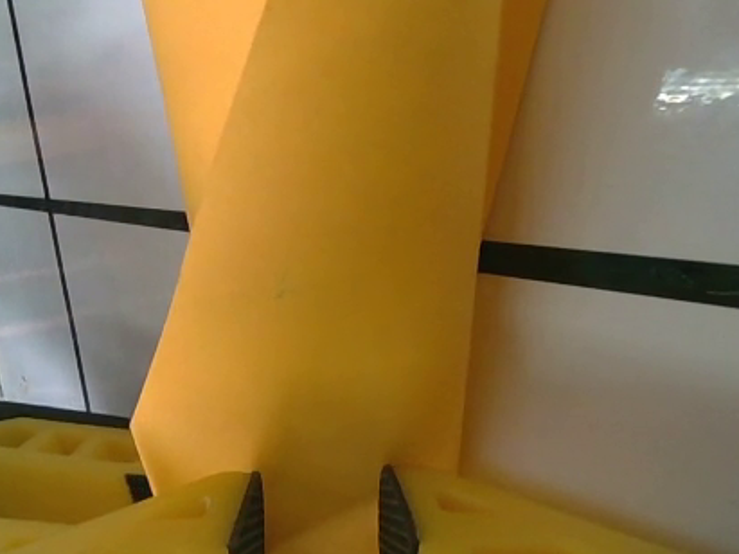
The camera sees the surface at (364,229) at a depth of 8.6 cm.
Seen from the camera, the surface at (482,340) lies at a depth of 8.9 cm.
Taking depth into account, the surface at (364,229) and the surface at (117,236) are 9.2 cm apart.
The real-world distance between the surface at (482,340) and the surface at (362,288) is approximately 1.6 cm.
